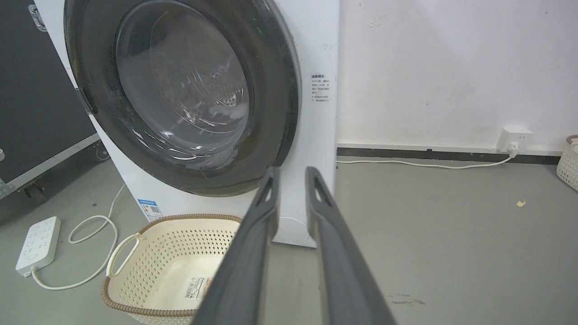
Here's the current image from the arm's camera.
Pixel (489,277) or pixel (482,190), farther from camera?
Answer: Pixel (482,190).
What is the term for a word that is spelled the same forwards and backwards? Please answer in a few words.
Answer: A palindrome
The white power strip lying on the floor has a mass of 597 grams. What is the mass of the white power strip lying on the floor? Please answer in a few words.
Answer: 597 grams
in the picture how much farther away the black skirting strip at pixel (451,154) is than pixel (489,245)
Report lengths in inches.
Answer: Approximately 12.4 inches.
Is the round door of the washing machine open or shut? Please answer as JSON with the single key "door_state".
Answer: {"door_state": "shut"}
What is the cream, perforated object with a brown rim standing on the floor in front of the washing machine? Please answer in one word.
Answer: Basket
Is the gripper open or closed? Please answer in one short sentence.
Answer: The gripper is open.
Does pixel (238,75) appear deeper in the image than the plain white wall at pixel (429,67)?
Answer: Nope.
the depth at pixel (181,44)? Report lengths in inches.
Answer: Approximately 16.7 inches.
